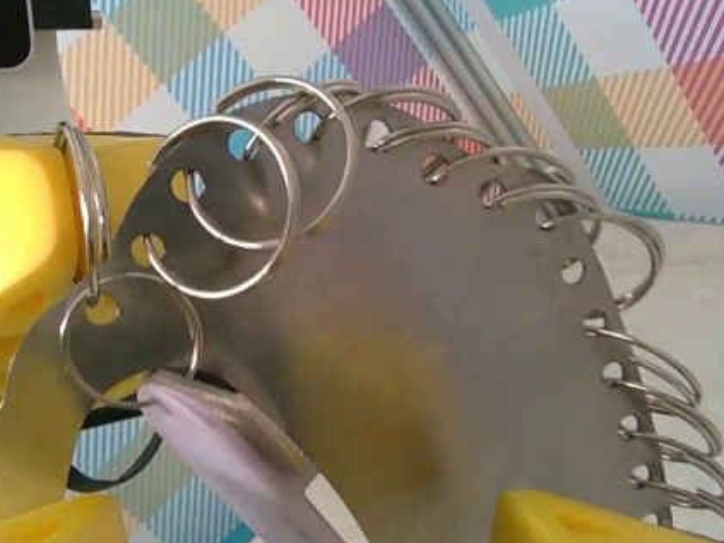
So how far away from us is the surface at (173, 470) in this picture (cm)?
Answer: 75 cm
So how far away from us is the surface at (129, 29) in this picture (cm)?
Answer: 67 cm
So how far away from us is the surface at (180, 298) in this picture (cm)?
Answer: 9 cm
